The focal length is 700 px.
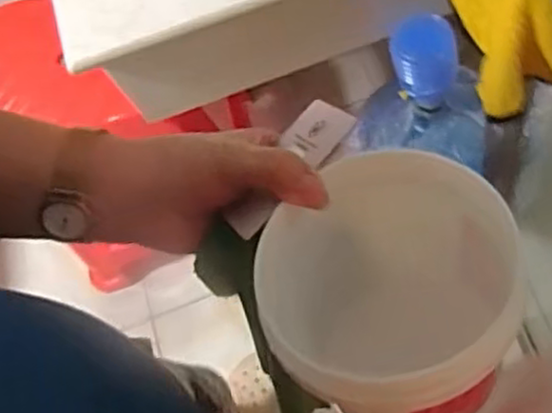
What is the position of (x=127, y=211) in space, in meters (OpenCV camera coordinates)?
(-0.071, 0.001, 0.371)

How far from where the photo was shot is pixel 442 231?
37.5 cm

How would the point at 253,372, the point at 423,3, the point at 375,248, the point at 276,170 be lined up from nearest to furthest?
1. the point at 276,170
2. the point at 375,248
3. the point at 423,3
4. the point at 253,372

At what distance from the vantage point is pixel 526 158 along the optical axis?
3.239ft

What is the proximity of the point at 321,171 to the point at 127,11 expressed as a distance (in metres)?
0.493

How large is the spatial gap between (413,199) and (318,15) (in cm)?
55.0

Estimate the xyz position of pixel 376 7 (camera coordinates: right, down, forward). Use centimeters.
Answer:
(12.3, -24.7, 84.2)

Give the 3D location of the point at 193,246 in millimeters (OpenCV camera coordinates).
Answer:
(-41, 20, 387)

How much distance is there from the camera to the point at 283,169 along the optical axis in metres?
0.341

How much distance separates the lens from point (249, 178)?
350 millimetres

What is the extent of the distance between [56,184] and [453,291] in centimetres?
22.0

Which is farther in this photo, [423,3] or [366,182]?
[423,3]

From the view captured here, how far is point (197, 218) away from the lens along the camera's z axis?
14.95 inches

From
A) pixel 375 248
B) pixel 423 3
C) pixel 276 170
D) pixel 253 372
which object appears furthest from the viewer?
pixel 253 372

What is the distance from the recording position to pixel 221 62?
3.044ft

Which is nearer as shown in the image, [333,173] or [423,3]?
[333,173]

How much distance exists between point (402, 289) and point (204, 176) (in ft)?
0.440

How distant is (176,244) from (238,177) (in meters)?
0.057

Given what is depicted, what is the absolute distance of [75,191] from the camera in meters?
0.369

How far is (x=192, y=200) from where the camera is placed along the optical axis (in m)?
0.370

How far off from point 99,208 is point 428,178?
0.535ft

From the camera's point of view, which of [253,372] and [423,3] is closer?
[423,3]

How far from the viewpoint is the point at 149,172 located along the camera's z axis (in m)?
0.369
